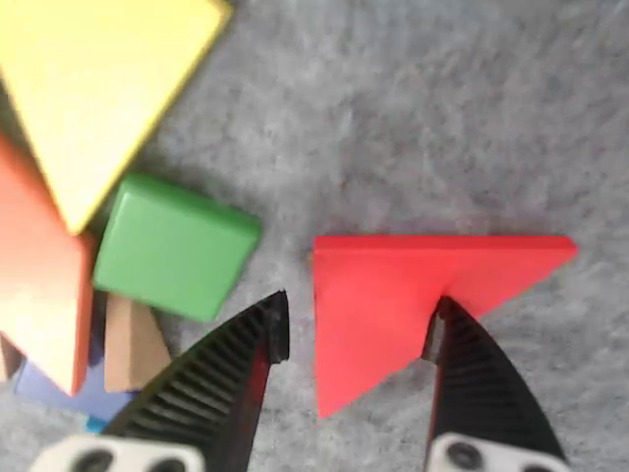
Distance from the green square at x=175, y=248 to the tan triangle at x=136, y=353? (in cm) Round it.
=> It comes to 4 cm.
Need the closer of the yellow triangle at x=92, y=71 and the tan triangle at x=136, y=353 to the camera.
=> Looks like the yellow triangle.
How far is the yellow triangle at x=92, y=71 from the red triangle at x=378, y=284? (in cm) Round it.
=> Roughly 8 cm.
